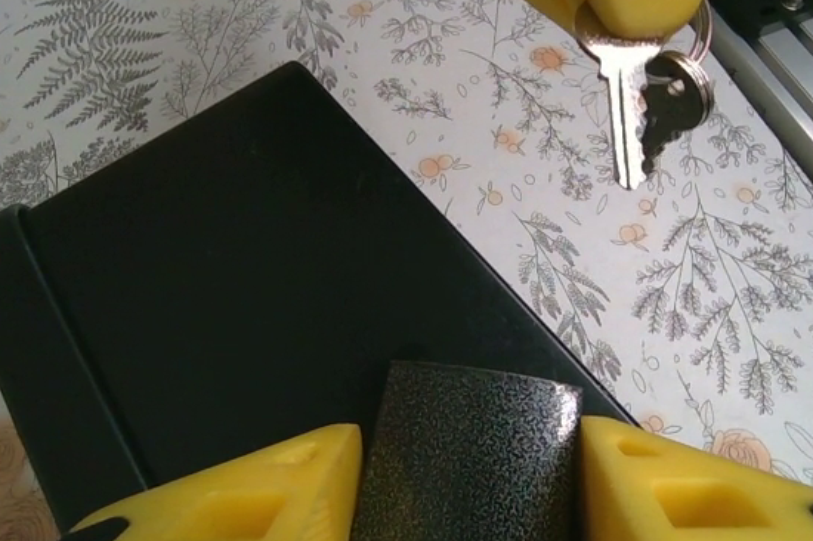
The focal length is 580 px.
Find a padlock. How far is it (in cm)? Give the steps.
Pixel: (466, 490)
Edges: (370, 446), (575, 489)
Apparent span = √((575 - 370)² + (489 - 446)²) = 209 px
Physical span ≈ 3.1 cm
Distance = focal length × physical span / apparent span = 580 × 3.1 / 209 = 8.6 cm
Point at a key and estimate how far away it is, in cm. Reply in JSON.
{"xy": [623, 120], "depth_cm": 9.5}
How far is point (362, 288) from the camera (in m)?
0.115
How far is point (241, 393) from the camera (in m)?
0.109
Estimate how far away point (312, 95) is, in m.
0.136
